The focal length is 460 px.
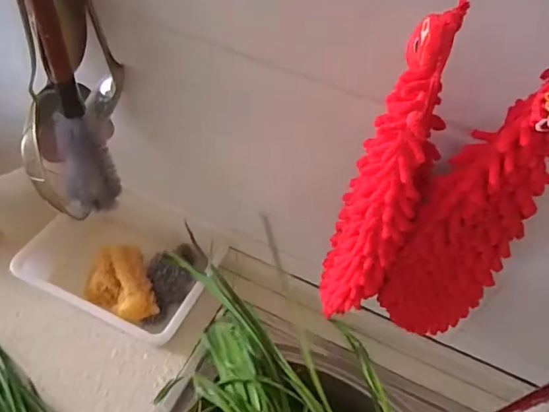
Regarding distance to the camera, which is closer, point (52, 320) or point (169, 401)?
point (169, 401)

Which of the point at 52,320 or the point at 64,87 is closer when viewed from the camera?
the point at 64,87

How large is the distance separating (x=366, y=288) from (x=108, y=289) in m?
0.407

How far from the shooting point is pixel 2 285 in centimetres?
67.6

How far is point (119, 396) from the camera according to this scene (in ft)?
2.008

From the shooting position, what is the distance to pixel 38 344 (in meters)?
0.643

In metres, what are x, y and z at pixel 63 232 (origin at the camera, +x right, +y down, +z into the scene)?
(-0.317, 0.039, 0.684)

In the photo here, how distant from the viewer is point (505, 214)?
36.2 cm

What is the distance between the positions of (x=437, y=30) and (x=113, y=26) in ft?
1.308

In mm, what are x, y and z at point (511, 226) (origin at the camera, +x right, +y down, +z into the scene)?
(193, 16, 372)

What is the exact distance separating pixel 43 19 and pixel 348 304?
1.242 feet

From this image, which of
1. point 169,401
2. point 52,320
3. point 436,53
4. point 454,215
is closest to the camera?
point 436,53

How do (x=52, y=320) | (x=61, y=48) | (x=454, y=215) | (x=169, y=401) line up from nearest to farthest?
1. (x=454, y=215)
2. (x=61, y=48)
3. (x=169, y=401)
4. (x=52, y=320)

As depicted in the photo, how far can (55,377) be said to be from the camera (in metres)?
0.621

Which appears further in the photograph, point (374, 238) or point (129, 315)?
point (129, 315)

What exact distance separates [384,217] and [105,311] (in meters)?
0.435

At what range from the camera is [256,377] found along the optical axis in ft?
1.596

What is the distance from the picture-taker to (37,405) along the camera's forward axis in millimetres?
581

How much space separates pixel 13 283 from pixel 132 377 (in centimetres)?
23.4

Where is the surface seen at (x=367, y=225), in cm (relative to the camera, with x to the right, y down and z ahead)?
(7.7, 1.6, 37.6)

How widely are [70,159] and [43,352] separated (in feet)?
1.013

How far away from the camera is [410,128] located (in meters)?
0.328

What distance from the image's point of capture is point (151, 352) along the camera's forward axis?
25.64 inches
